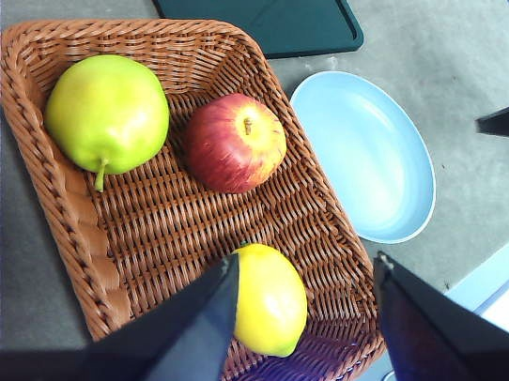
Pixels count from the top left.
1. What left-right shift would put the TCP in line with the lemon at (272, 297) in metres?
0.008 left
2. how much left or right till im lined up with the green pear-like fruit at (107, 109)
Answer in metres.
0.118 left
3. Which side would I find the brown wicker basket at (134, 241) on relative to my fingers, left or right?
left
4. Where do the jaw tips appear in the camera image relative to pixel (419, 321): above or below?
above
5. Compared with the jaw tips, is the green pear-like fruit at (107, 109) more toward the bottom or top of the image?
top
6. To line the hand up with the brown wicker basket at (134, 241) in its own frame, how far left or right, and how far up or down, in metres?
0.120 left, 0.073 down
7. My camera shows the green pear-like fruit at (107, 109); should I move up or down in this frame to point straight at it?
up
